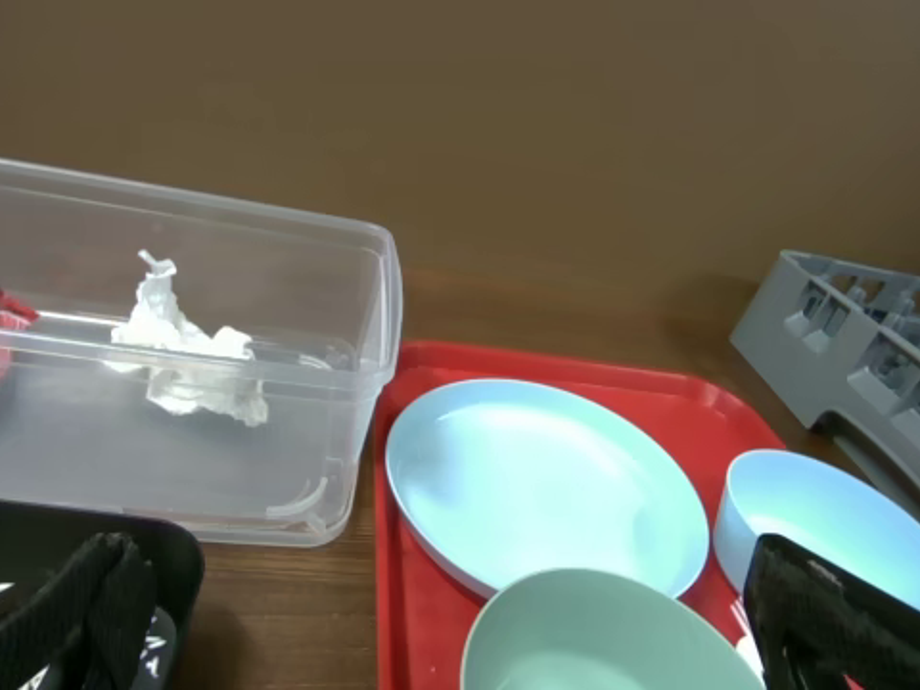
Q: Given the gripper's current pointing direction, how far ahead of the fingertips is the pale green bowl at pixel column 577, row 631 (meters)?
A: 0.116 m
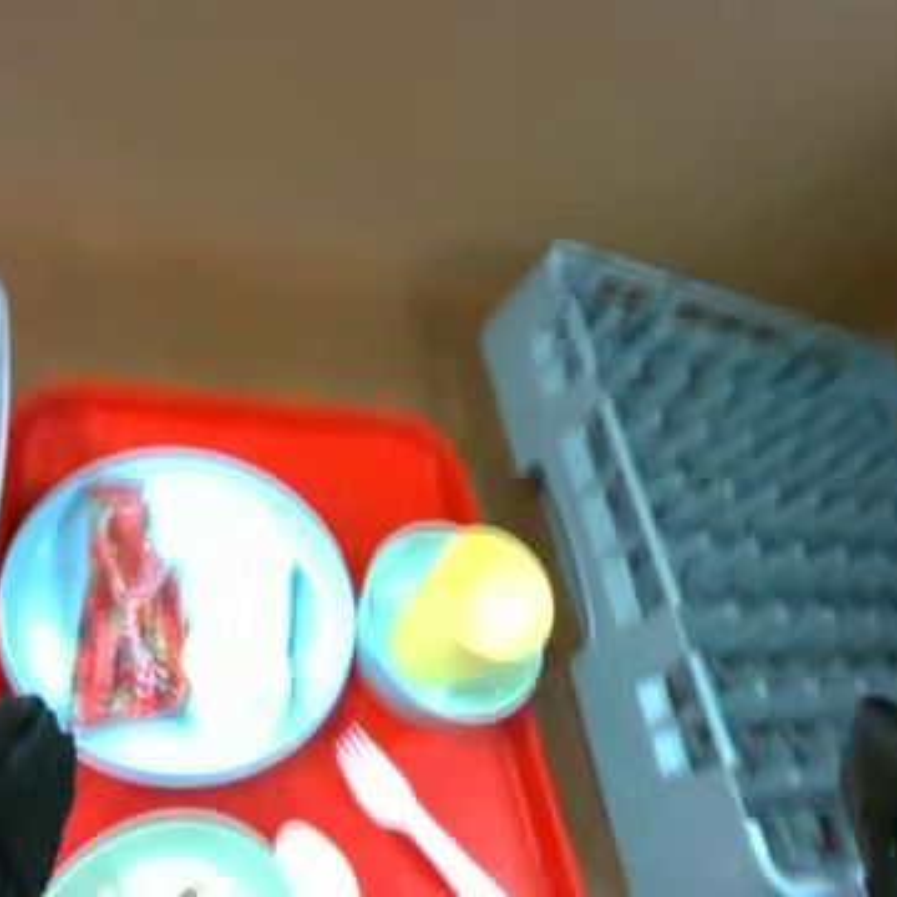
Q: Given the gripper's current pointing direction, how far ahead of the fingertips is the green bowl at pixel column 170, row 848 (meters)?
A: 0.166 m
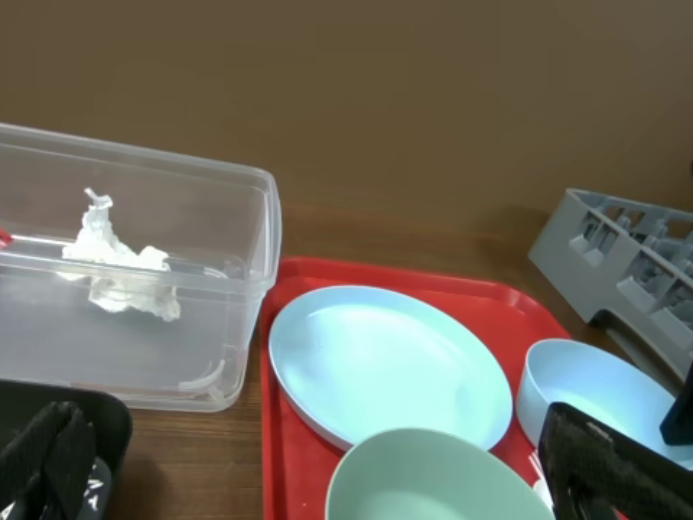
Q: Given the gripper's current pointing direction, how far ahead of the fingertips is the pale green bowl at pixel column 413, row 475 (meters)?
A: 0.116 m
